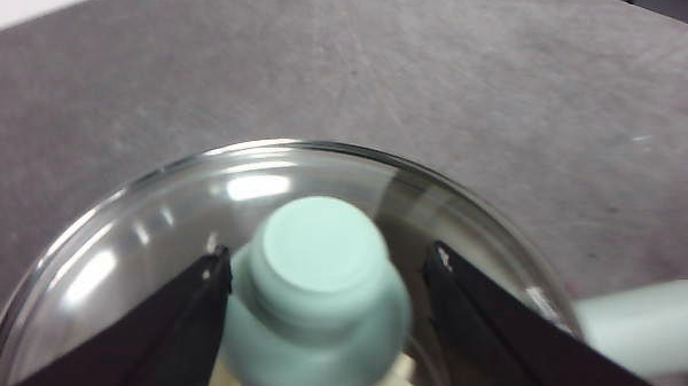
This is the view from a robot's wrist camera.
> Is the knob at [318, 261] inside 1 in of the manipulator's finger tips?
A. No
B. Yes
B
